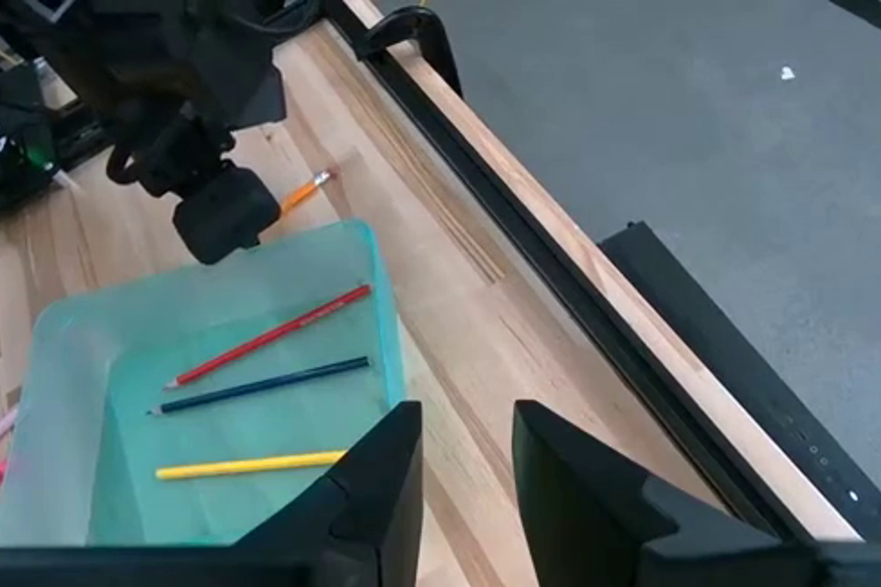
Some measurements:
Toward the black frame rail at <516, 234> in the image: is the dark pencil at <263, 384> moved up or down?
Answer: up
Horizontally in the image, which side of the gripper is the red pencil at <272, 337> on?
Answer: left
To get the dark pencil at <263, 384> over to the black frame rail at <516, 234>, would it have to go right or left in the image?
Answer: right
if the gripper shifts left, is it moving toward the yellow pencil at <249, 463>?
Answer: yes
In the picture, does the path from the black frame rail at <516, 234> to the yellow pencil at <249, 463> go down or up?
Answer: down
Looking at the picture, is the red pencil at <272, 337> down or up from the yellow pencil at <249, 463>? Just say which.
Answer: up
